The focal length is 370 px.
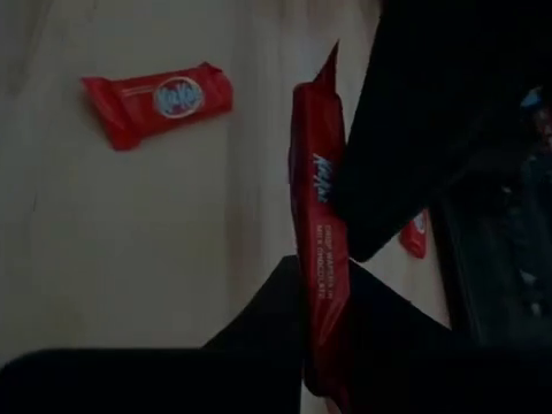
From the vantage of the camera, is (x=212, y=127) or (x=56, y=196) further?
(x=212, y=127)

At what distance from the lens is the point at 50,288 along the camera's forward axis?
0.496 ft

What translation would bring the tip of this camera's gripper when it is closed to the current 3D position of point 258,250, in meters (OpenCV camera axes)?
(-0.024, 0.007, 0.124)

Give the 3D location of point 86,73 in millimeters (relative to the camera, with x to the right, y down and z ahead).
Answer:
(-97, -68, 193)

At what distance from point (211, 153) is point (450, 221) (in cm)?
30.0

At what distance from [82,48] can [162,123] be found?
0.054m

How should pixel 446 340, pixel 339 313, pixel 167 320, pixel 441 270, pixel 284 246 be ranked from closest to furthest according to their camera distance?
pixel 446 340
pixel 339 313
pixel 167 320
pixel 284 246
pixel 441 270

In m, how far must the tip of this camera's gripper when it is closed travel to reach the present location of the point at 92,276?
0.108

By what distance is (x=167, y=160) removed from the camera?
20.9 cm

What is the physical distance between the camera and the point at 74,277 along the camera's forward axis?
158 millimetres

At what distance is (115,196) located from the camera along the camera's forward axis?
182 mm

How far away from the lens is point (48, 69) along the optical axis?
180mm

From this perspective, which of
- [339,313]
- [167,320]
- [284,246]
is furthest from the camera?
[284,246]

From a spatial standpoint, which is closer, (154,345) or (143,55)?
(154,345)

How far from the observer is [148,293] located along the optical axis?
6.98 inches

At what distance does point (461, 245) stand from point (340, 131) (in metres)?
0.371

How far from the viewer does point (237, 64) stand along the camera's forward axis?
278mm

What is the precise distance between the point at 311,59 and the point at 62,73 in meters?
0.232

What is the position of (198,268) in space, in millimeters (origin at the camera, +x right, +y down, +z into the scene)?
(-41, 33, 200)

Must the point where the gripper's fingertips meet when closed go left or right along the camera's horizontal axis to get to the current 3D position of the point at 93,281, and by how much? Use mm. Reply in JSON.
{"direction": "left", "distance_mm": 92}

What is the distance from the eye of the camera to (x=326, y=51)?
38.2 cm

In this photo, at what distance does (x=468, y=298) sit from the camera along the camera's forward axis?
1.249ft

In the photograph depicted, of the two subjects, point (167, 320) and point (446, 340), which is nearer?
point (446, 340)

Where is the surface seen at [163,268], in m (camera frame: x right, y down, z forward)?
(-0.056, 0.031, 0.187)

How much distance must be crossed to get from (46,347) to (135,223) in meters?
0.064

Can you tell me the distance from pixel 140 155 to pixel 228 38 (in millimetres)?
133

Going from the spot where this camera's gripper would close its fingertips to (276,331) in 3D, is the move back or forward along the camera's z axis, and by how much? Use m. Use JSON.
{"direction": "back", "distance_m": 0.045}
